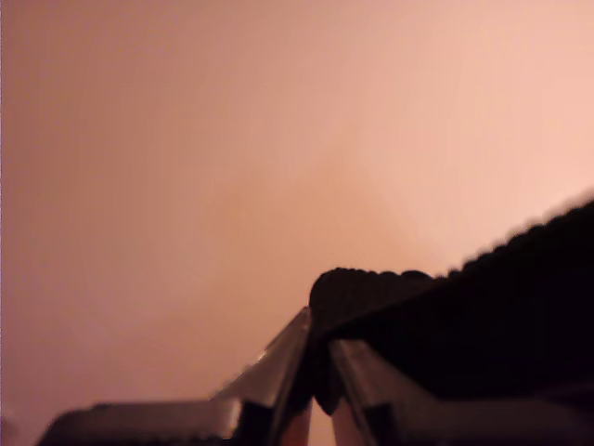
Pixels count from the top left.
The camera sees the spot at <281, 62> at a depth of 45cm.
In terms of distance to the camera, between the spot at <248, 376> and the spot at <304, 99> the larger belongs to the spot at <304, 99>.
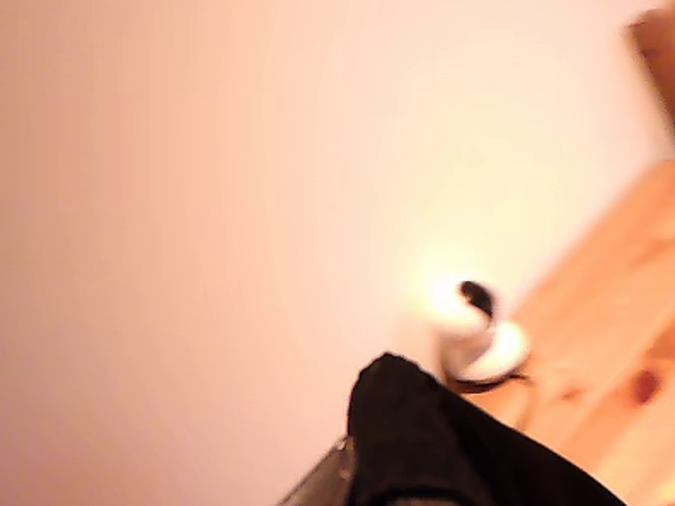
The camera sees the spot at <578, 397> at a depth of 77cm.
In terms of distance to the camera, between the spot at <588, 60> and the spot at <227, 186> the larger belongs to the spot at <588, 60>.
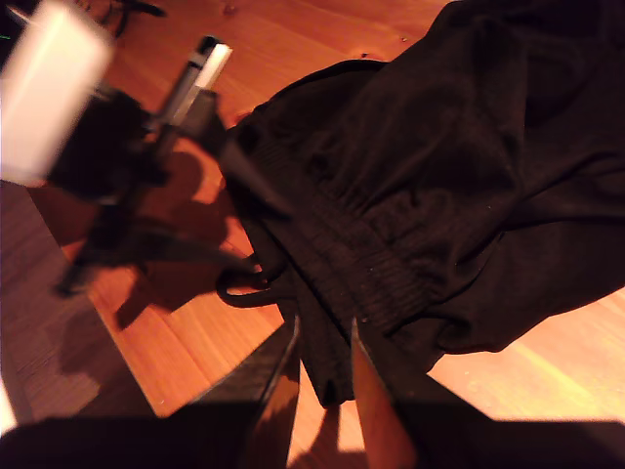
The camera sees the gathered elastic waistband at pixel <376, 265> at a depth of 27cm.
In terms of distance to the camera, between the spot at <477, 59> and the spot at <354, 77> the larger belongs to the spot at <354, 77>.
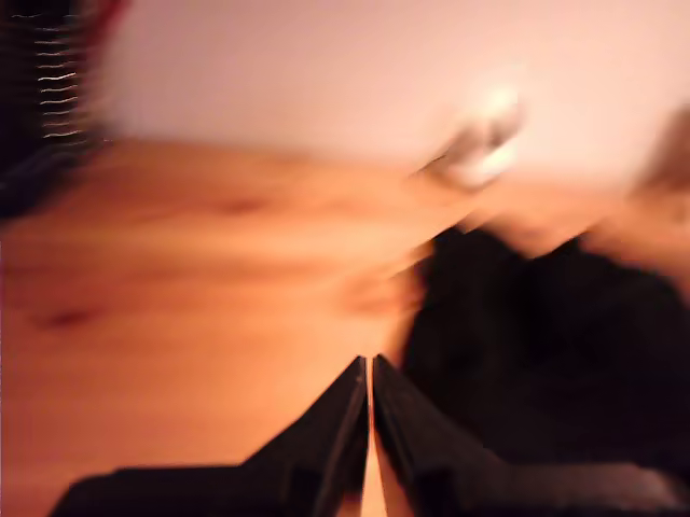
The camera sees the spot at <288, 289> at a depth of 45cm.
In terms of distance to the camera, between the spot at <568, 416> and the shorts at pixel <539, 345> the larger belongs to the shorts at pixel <539, 345>.
